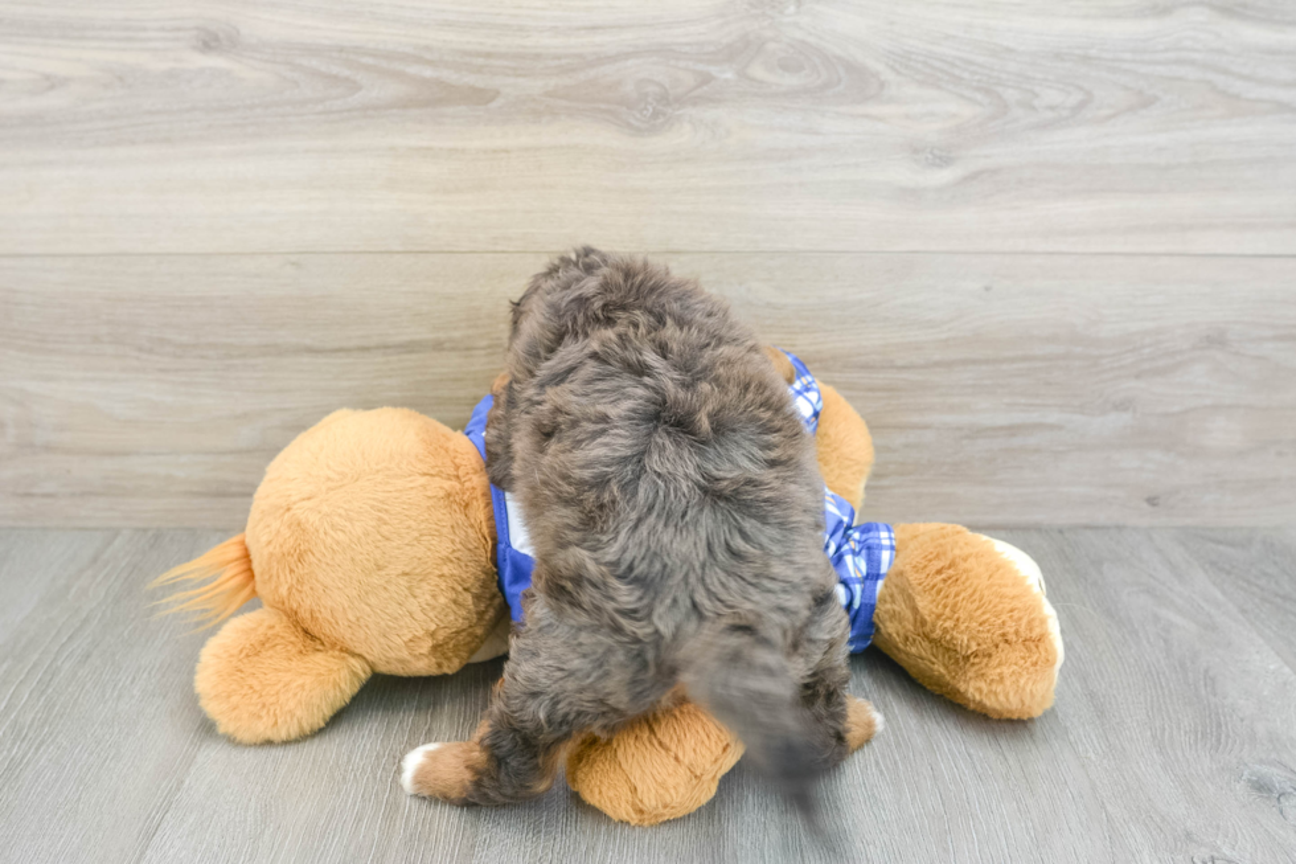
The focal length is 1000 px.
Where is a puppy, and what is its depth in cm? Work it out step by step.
Pixel: (652, 539)
Edge pixels: (636, 261), (660, 701)
Size in pixels = sqrt((660 - 636)^2 + (701 - 261)^2) = 441 px
Actual size ≈ 21.1 cm
Depth = focal length * actual size / size in pixels = 1000 * 21.1 / 441 = 47.8 cm
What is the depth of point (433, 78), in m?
0.655
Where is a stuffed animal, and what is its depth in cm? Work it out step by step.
Pixel: (442, 609)
Edge pixels: (158, 582), (1057, 629)
Size in pixels = sqrt((1057 - 158)^2 + (629 - 582)^2) = 900 px
Actual size ≈ 53.1 cm
Depth = focal length * actual size / size in pixels = 1000 * 53.1 / 900 = 59.0 cm
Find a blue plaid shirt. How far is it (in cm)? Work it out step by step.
Pixel: (841, 529)
Edge pixels: (496, 510), (893, 537)
Size in pixels = sqrt((893 - 496)^2 + (537 - 510)^2) = 398 px
Actual size ≈ 24.5 cm
Depth = focal length * actual size / size in pixels = 1000 * 24.5 / 398 = 61.6 cm
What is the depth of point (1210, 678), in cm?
65.0
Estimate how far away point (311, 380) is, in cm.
73.4
